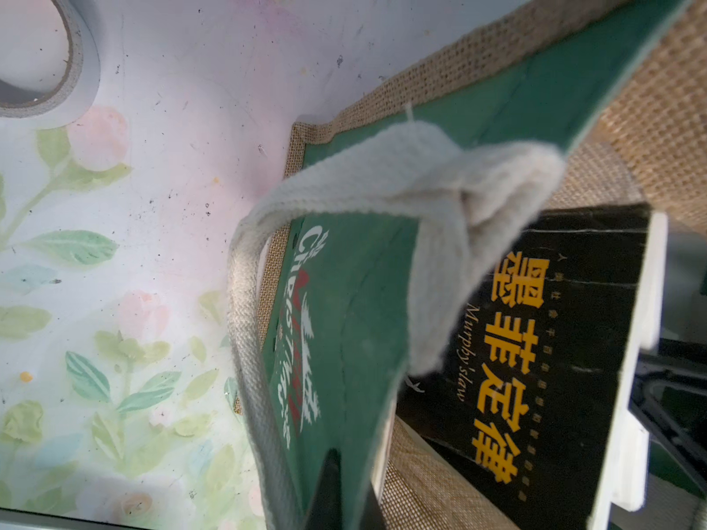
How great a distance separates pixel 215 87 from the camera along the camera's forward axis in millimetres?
235

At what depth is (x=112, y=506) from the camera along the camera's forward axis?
0.834ft

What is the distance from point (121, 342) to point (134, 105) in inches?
6.90

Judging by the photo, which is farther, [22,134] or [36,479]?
[36,479]

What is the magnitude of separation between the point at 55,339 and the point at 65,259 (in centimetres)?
6.1

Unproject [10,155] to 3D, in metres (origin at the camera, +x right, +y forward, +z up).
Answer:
(-0.238, 0.201, 0.071)

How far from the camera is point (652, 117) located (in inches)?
3.16

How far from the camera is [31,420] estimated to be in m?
0.226

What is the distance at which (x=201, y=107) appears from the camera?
234 mm

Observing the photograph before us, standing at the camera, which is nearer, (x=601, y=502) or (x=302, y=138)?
(x=601, y=502)

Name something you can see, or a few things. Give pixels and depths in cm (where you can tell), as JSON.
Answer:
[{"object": "black yellow-lettered paperback", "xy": [538, 367], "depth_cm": 16.8}, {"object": "cream handle", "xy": [386, 183]}]

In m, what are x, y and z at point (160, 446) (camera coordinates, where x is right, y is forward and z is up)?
(-0.177, 0.261, -0.155)

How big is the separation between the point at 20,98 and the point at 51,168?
4.4 cm

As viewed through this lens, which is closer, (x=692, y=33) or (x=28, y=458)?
(x=692, y=33)

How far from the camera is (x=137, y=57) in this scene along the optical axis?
217 millimetres

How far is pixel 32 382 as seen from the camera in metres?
0.223

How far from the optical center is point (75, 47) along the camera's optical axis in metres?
0.188

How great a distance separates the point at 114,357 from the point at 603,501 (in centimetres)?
32.8
